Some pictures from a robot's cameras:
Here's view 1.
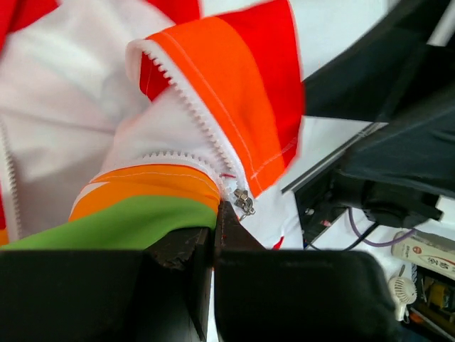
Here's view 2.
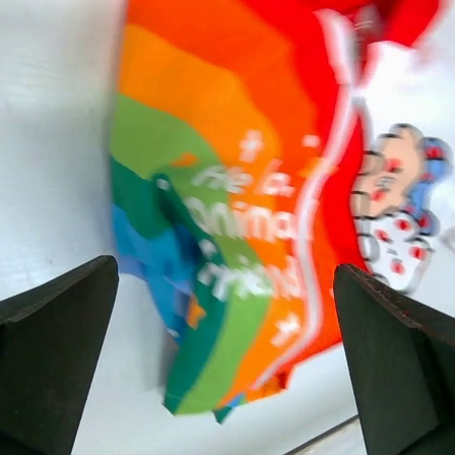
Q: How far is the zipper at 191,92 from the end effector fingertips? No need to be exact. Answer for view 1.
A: 6 centimetres
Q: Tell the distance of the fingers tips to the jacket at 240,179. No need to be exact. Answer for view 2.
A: 12 centimetres
